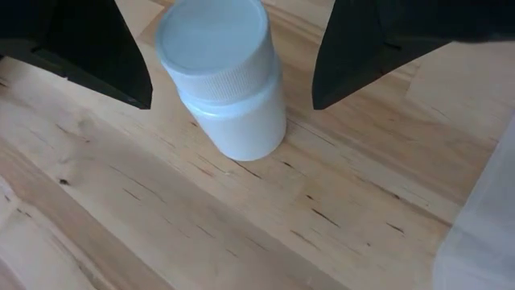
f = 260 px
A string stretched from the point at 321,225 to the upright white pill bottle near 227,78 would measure 3.2 in.
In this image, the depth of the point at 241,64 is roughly 2.8 in.
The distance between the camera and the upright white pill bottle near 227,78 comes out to 2.9 in.
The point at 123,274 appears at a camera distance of 4.9 in.
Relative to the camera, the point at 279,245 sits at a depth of 4.7 in.
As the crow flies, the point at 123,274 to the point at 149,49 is 5.4 in.
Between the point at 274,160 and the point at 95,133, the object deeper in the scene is the point at 95,133.
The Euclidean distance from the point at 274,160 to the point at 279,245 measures 1.6 in.
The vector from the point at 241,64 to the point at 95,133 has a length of 5.0 in.
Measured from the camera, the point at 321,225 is 4.7 in away.
